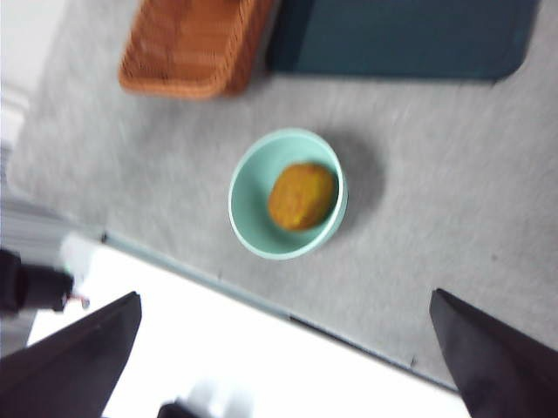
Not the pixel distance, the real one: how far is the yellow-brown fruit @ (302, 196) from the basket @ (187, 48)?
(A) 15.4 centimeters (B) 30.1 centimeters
(B)
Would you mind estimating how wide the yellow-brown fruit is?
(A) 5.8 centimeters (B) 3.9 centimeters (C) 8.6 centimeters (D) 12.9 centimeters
(A)
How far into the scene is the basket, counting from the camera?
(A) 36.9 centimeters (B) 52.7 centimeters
(B)
